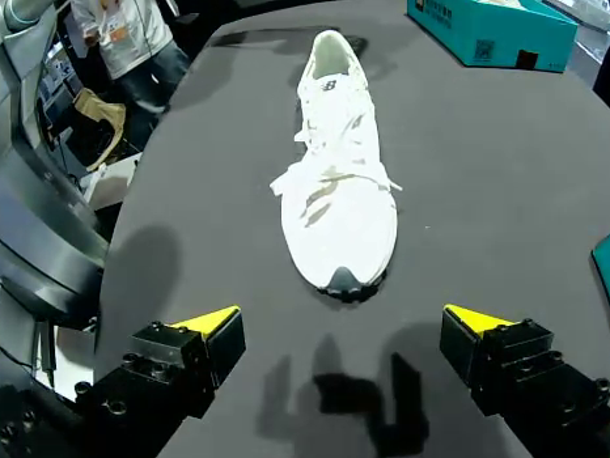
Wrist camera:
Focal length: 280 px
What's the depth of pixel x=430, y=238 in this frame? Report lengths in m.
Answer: About 0.249 m
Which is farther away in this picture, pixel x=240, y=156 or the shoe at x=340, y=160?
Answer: Pixel x=240, y=156
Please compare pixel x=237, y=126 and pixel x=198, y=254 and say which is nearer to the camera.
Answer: Pixel x=198, y=254
